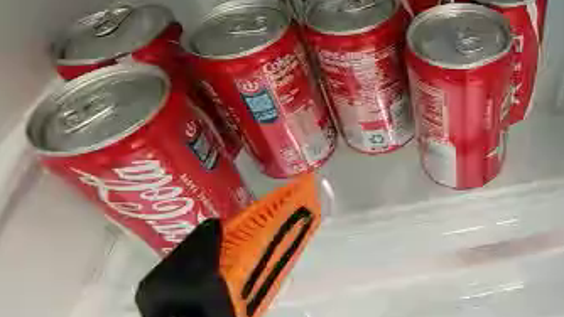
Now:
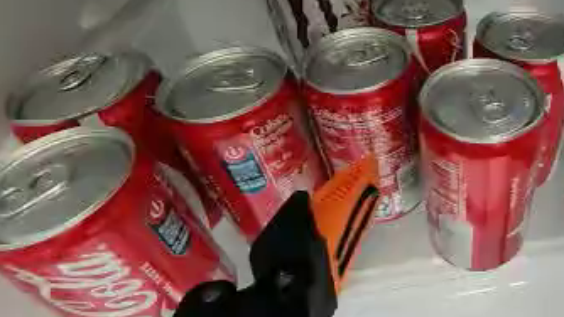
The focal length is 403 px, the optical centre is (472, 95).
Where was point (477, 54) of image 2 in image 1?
[457, 0]
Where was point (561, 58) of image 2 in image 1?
[530, 1]
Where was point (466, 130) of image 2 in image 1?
[446, 59]
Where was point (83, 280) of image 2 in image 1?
[134, 184]
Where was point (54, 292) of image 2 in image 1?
[111, 193]
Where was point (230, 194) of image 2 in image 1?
[248, 124]
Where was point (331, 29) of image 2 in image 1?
out of view
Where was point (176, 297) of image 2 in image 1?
[209, 206]
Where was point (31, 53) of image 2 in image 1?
[63, 7]
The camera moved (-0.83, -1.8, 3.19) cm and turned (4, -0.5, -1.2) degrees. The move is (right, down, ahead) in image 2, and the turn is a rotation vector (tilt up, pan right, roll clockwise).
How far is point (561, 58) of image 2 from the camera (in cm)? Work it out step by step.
Match in image 1: (530, 1)
Lens distortion: small
With the camera's turn undone = (530, 1) rotated by (-4, 0.5, 1.2) degrees = (534, 31)
Shift in x = 534 - 561 = -27 px
Pixels from centre = 534 - 472 = 62 px
Depth = (focal length · move right - pixels from centre · move ahead) / shift = (403 · (-0.83) - 62 · 3.19) / (-27) = (-334.49 - 197.78) / (-27) = -532.27 / (-27) = 19.7 cm
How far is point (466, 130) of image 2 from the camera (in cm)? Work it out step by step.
Match in image 1: (446, 59)
Lens distortion: small
With the camera's turn undone = (446, 59) rotated by (-4, 0.5, 1.2) degrees = (450, 87)
Shift in y = 87 - 130 = -43 px
Pixels from centre = 87 - 95 = -8 px
Depth = (focal length · move down - pixels from centre · move ahead) / shift = (403 · (-1.8) - (-8) · 3.19) / (-43) = (-725.4 - (-25.52)) / (-43) = -699.88 / (-43) = 16.3 cm
